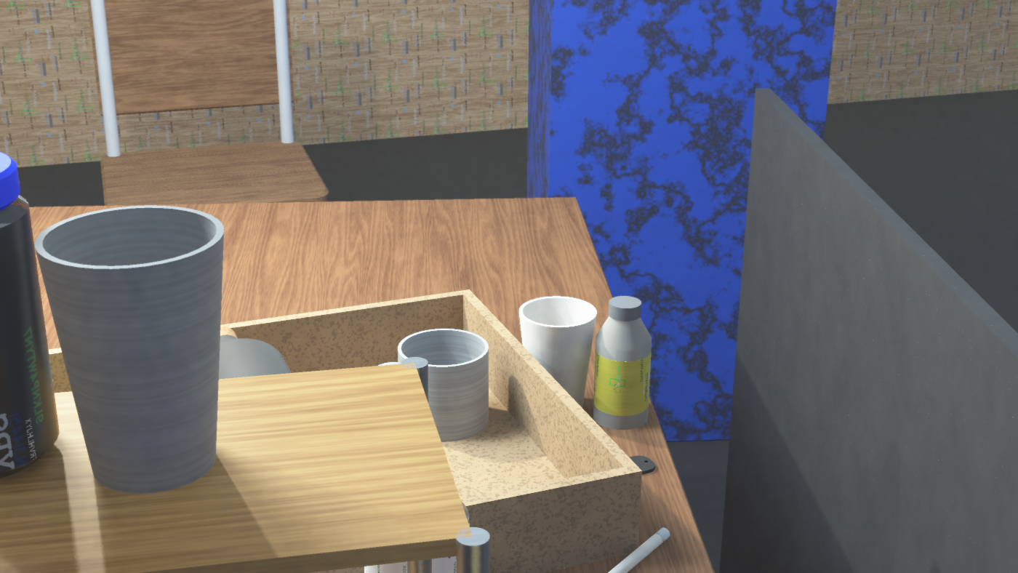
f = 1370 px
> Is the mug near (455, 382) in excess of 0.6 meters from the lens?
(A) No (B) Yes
B
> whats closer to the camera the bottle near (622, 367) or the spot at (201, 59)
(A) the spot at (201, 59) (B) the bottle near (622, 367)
B
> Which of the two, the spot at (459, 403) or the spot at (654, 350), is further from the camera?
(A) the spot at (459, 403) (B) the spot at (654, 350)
B
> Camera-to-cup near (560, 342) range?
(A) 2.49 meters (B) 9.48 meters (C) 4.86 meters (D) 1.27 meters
D
